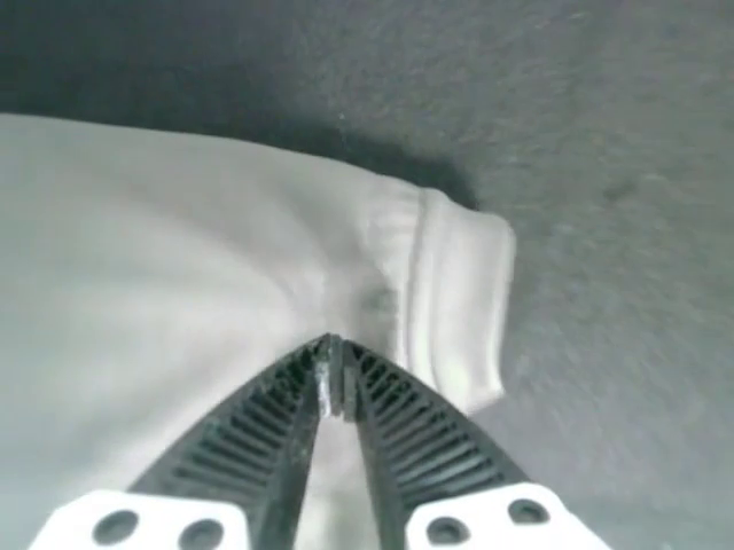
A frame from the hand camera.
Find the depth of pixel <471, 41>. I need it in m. I'd say 0.158 m.
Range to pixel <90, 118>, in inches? The depth is 6.2 in.
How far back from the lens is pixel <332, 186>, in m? That's 0.151 m.
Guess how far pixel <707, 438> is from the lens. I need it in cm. Roughly 19.3 cm.
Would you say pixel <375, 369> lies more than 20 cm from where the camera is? no
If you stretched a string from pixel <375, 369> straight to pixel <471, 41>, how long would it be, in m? Estimated: 0.105 m.
